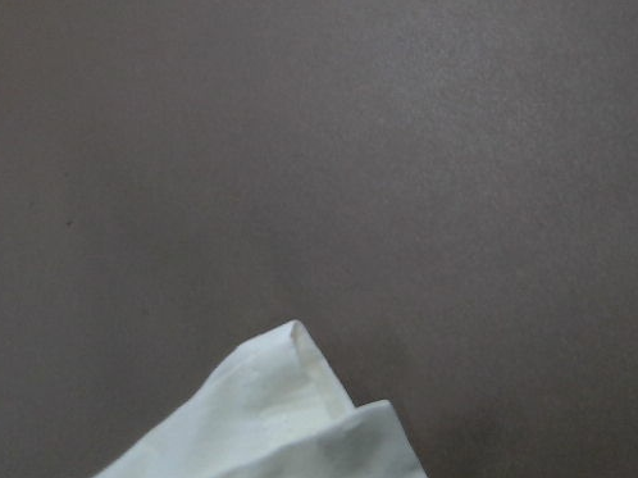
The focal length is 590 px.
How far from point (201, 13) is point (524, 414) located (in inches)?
7.57

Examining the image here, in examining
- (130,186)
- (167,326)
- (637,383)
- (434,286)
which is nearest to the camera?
(637,383)

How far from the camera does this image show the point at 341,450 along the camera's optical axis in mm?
164

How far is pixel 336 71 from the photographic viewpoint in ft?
0.703

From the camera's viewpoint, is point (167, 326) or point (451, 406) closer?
point (451, 406)

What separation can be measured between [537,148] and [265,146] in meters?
0.092

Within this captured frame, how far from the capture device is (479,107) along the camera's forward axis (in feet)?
0.638

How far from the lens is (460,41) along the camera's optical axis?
0.204 meters

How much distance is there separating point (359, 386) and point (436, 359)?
2.4 cm

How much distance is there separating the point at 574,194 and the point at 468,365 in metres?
0.061

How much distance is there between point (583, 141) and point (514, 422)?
88mm

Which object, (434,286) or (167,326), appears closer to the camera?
(434,286)

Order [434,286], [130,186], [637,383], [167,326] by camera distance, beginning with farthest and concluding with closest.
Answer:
[130,186] > [167,326] > [434,286] > [637,383]

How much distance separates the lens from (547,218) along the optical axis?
176 millimetres

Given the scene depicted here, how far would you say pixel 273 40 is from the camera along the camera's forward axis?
22.7 centimetres

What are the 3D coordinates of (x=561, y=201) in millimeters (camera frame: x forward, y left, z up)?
(177, -73, 11)

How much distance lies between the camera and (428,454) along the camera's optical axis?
0.543 ft

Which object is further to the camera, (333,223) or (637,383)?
(333,223)

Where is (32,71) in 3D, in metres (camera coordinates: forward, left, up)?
(0.259, 0.124, 0.073)

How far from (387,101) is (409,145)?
0.019 m

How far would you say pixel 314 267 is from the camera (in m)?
0.192

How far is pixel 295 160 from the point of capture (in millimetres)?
208

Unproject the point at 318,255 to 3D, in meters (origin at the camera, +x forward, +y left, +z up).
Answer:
(0.193, 0.000, -0.005)
